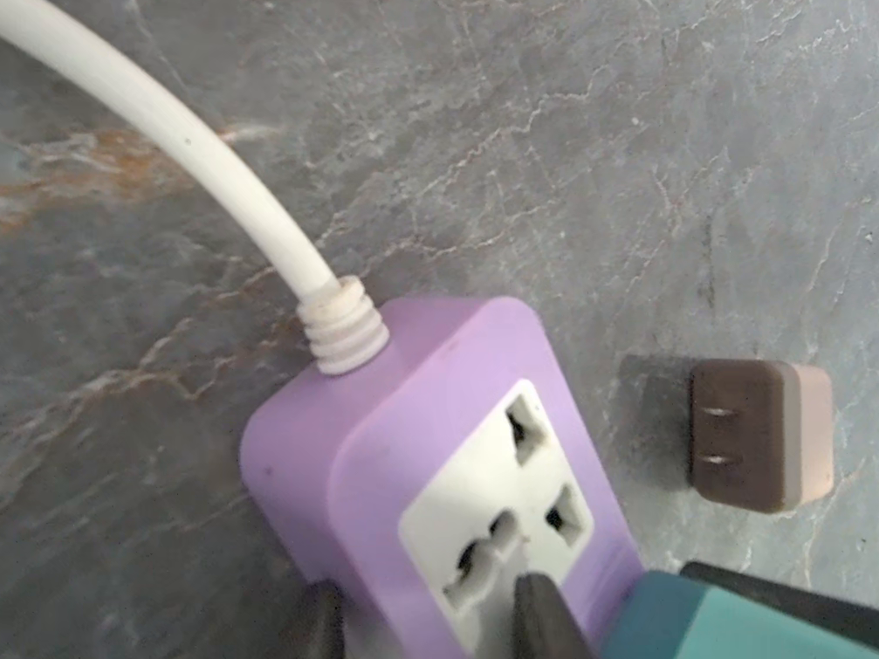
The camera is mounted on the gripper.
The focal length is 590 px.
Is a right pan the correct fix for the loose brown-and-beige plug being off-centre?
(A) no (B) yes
B
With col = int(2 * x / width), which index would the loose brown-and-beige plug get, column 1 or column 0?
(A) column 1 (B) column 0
A
